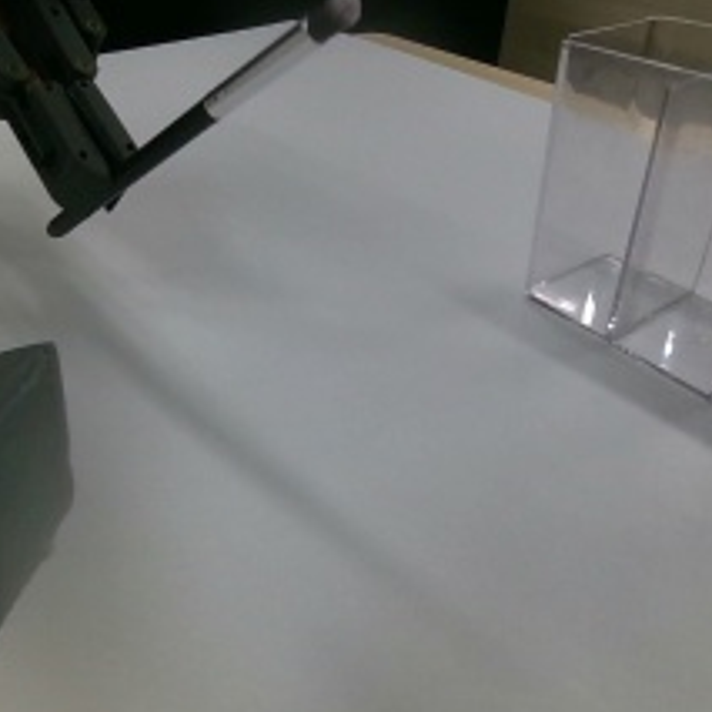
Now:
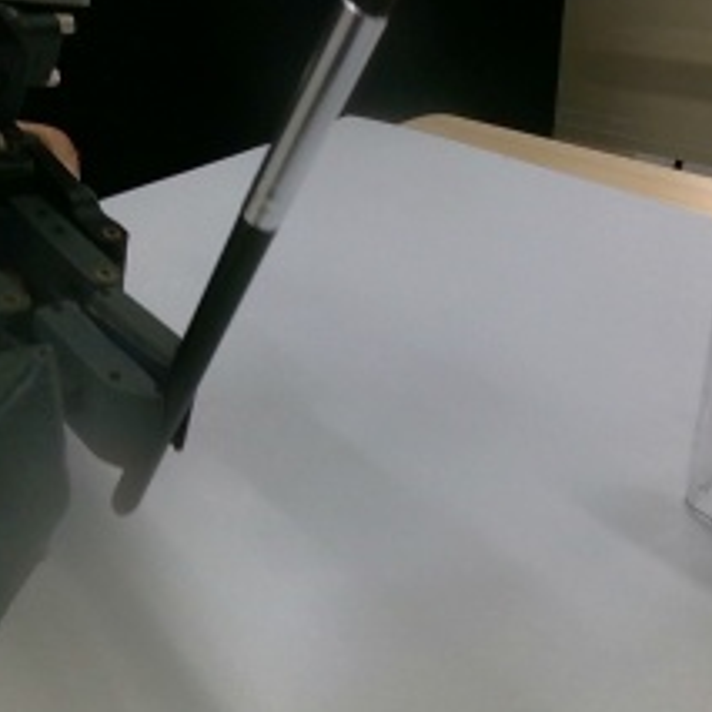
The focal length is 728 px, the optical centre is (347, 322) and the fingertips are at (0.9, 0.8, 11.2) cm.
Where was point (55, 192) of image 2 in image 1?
out of view
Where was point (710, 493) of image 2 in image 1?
[545, 288]
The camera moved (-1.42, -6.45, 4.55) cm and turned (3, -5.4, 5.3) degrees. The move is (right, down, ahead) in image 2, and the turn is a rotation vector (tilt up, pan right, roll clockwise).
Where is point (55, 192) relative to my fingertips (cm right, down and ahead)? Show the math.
Same point in image 1: out of view, so can't triangulate
Estimated depth ≈ 20.9 cm
Right of the camera = (x − centre x) × depth / focal length = (55 − 347) × 20.9 / 728 = -8.4 cm
Down from the camera = (y − centre y) × depth / focal length = (192 − 322) × 20.9 / 728 = -3.7 cm
Offset = (right, down, depth) − fingertips = (-8.4, -3.7, 20.9) − (0.9, 0.8, 11.2) = (-9.3, -4.5, 9.7) cm
Would the fingertips close on that exact spot? no
